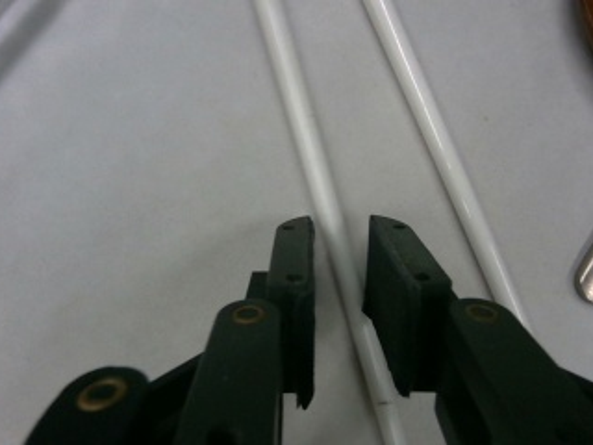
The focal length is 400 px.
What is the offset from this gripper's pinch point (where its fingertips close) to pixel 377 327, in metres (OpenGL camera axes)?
(0.004, -0.016, 0.026)

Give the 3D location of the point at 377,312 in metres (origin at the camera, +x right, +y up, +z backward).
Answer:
(0.017, -0.019, -0.086)

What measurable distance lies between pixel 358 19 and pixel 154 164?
73 mm

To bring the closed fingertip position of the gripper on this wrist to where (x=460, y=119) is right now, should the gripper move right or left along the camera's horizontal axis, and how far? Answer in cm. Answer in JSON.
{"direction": "right", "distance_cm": 3.5}

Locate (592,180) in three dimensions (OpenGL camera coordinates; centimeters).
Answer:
(8.7, 1.2, -11.5)

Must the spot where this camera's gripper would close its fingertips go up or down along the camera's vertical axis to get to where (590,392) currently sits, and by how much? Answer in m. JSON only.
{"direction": "down", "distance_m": 0.019}

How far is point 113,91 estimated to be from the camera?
4.47 inches

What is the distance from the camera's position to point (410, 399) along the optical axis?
0.107 m

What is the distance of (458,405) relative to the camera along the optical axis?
0.065 m

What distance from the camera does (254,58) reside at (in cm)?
11.6

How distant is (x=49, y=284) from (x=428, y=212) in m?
0.105

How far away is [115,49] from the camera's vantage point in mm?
115

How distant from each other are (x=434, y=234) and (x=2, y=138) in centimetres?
12.3

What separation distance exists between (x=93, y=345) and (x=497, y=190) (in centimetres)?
11.9

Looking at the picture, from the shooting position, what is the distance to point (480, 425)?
0.194 ft

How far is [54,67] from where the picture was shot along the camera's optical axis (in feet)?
0.373

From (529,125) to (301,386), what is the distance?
0.328ft

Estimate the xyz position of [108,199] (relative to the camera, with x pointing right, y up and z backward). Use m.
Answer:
(-0.051, 0.006, -0.110)

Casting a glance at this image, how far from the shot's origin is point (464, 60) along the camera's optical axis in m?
0.118

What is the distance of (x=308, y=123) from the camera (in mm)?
114

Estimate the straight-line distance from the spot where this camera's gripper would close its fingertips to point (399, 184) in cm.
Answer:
2.4

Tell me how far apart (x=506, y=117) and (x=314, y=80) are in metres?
0.058
